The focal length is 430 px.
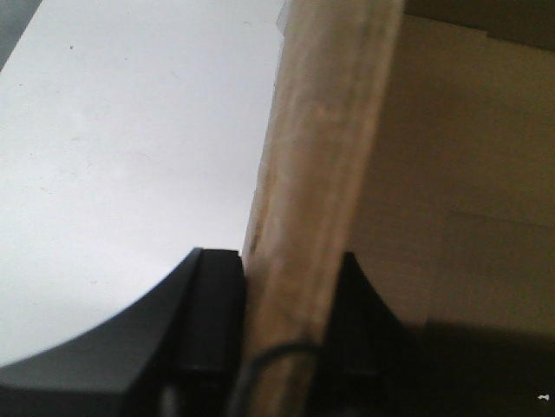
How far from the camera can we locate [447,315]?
1.011ft

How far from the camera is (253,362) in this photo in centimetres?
7.7

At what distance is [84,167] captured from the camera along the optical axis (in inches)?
17.77

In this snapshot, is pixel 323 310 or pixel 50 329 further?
pixel 50 329

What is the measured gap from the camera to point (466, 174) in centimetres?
31.6

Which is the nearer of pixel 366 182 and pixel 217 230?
pixel 366 182

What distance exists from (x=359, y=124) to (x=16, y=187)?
1.500 feet

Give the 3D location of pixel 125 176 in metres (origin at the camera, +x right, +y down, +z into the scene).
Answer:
(-0.150, -0.014, 0.452)

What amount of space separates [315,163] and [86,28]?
52.3cm

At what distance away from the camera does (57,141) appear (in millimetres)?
460

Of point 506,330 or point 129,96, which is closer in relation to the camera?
point 506,330

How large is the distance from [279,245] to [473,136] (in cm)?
29.1

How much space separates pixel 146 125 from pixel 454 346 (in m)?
0.36

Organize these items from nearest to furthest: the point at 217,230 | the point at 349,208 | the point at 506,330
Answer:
the point at 349,208 → the point at 506,330 → the point at 217,230

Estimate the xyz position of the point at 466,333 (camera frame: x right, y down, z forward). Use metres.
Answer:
(0.140, 0.101, 0.306)

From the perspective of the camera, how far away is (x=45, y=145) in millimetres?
457

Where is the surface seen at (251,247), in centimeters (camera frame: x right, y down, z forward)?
(-0.5, 1.6, 11.7)

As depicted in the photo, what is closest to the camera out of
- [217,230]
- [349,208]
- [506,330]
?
[349,208]

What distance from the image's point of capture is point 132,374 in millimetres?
59

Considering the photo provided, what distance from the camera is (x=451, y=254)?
31.3 cm

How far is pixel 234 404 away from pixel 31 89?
1.640 ft

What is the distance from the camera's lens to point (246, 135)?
0.47 metres

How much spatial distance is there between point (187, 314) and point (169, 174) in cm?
38.1
